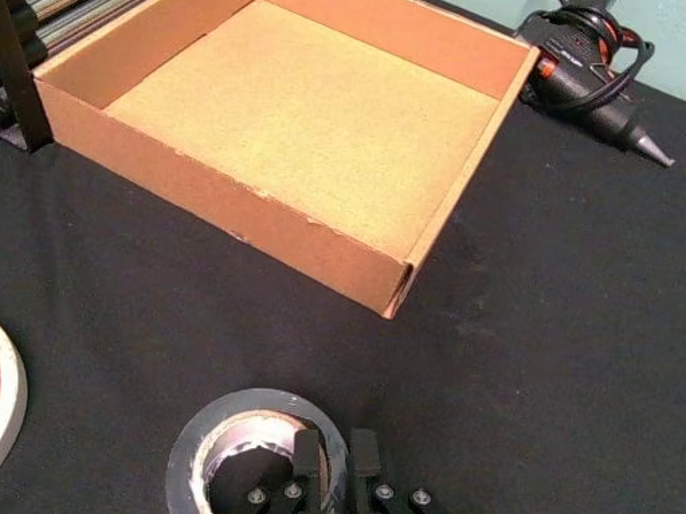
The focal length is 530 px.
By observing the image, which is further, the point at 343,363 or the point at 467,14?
the point at 467,14

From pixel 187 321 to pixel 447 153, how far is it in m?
0.182

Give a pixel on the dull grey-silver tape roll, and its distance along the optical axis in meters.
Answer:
[185,473], 0.171 meters

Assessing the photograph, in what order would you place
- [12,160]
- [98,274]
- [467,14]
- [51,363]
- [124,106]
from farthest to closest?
1. [467,14]
2. [124,106]
3. [12,160]
4. [98,274]
5. [51,363]

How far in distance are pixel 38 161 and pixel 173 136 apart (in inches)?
2.74

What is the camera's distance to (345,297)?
0.241 metres

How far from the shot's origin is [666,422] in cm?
22.9

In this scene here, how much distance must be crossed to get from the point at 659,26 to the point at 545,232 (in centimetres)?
21.3

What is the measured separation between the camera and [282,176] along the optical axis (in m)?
0.283

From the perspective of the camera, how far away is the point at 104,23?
27.7 centimetres

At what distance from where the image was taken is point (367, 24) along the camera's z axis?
36.8 centimetres

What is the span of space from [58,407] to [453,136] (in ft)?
0.841

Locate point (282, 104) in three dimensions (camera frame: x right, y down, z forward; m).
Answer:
(-0.037, -0.092, 0.321)

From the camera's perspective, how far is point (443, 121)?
0.336m

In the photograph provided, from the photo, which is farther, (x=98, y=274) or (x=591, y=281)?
(x=591, y=281)

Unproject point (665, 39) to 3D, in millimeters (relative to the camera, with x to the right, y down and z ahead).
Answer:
(229, -155, 394)

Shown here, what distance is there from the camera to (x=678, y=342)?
0.846 ft

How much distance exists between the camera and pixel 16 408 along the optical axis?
0.589 feet
